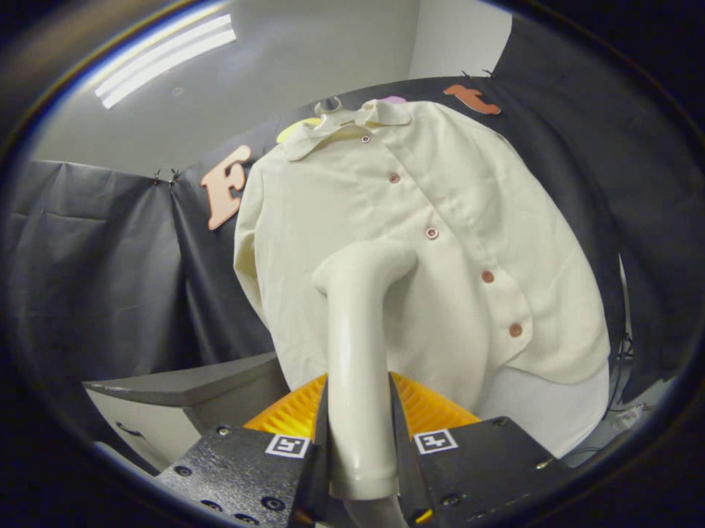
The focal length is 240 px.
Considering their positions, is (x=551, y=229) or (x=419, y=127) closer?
(x=551, y=229)

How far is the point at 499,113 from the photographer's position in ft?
2.069

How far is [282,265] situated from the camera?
278 mm

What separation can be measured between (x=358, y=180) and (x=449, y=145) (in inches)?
6.00

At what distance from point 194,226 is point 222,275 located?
0.283m

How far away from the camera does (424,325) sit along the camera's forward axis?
0.223 meters

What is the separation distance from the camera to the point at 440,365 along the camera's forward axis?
20.6 centimetres

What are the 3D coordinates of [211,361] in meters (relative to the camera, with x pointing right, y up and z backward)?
(-0.440, -0.340, -0.594)

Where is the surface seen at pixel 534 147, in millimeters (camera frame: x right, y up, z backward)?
(635, 490, -564)

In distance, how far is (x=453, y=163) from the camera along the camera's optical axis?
282 millimetres

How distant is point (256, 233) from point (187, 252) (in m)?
0.638

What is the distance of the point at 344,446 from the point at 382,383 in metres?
0.043

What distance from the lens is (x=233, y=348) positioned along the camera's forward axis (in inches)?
26.08

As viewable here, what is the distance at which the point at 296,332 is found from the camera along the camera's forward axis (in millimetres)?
243

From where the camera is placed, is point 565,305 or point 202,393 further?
point 565,305

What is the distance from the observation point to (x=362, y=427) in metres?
0.082

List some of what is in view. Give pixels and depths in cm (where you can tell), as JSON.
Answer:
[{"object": "grey cabinet", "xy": [181, 397], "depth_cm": 11.5}, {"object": "hanger", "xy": [330, 119]}, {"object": "garment steamer", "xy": [357, 352]}]

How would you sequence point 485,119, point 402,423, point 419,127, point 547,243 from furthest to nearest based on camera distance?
1. point 485,119
2. point 419,127
3. point 547,243
4. point 402,423
